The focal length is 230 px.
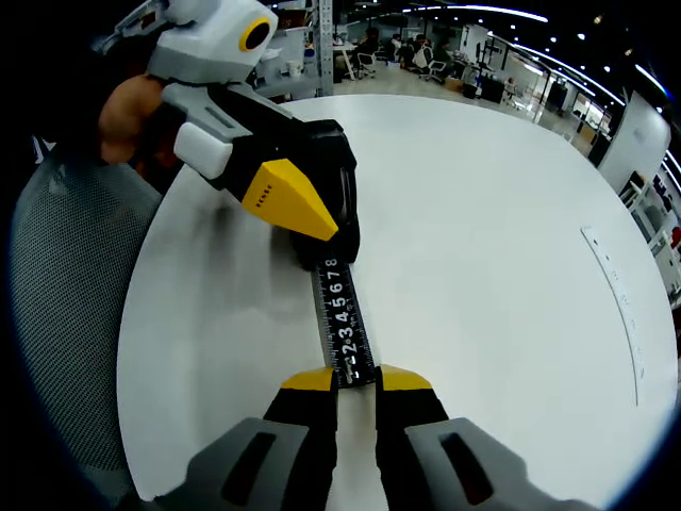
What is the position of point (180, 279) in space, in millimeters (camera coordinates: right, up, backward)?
(-149, -16, -158)

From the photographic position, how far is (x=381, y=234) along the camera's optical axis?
7.09 inches

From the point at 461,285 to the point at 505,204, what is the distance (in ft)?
0.448

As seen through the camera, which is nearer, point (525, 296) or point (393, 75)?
point (525, 296)

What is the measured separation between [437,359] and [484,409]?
5.2 cm

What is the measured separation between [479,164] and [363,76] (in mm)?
4562

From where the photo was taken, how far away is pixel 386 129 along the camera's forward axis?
0.292 metres

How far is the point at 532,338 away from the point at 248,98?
26.8cm

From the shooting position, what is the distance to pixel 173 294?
0.150 m

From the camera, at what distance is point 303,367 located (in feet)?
0.411

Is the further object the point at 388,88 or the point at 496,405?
the point at 388,88

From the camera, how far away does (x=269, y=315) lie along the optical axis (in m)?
0.144

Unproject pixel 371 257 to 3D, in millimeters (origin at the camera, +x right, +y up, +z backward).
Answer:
(17, 3, -169)

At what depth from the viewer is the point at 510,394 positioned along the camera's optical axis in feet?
0.350

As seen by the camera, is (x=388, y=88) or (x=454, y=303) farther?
(x=388, y=88)

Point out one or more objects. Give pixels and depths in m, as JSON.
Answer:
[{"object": "blade", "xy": [341, 309], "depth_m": 0.126}]

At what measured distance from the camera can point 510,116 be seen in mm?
441

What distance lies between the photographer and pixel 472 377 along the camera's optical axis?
0.386 ft
